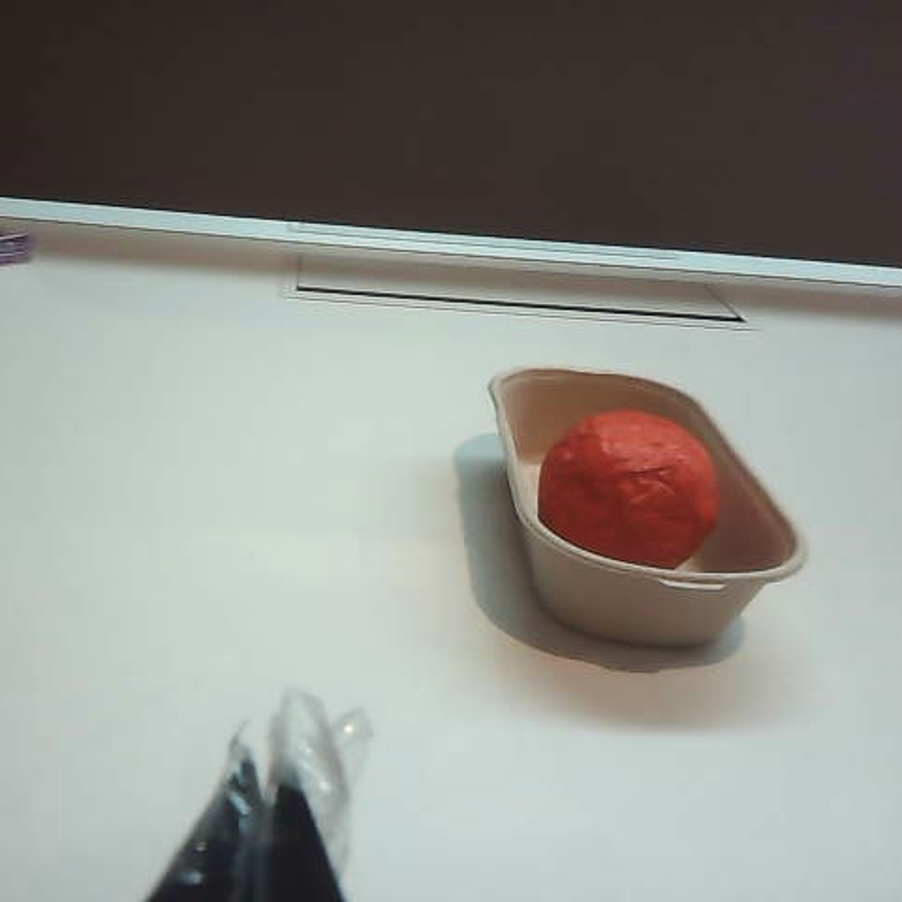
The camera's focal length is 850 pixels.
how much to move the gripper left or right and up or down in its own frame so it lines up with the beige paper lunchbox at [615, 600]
right: 11.2 centimetres, then down: 13.2 centimetres
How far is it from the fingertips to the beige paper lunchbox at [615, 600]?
26.4 centimetres
